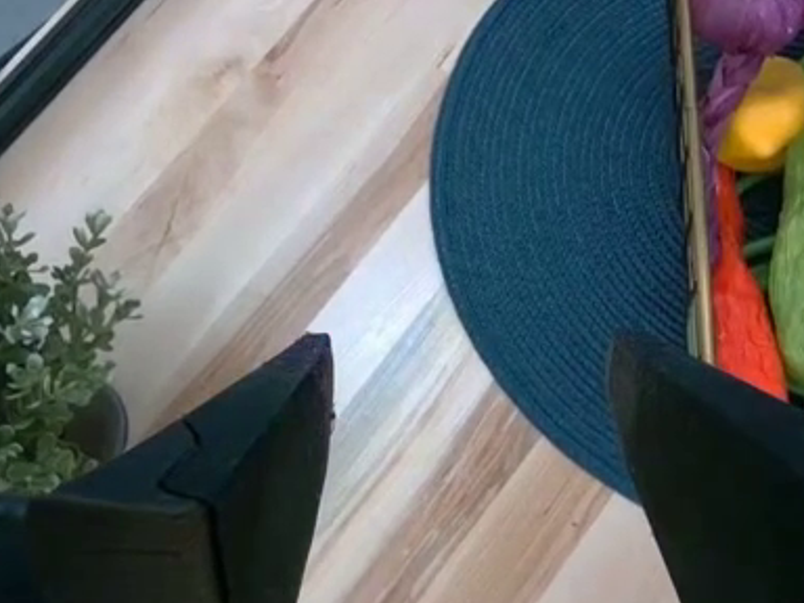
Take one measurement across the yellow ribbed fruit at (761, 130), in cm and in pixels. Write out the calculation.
Real size ≈ 5.4 cm
Endpoints: (737, 170), (801, 69)
Size in pixels = √((801 − 737)² + (170 − 69)²) = 120 px
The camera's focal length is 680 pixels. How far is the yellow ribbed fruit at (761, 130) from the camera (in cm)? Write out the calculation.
Depth = focal length × real size / size in pixels = 680 × 5.4 / 120 = 30.6 cm
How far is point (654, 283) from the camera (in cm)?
35.6
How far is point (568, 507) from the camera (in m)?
0.334
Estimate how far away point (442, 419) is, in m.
0.352
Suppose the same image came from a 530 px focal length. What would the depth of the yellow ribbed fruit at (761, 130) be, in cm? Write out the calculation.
Depth = focal length × real size / size in pixels = 530 × 5.4 / 120 = 23.9 cm
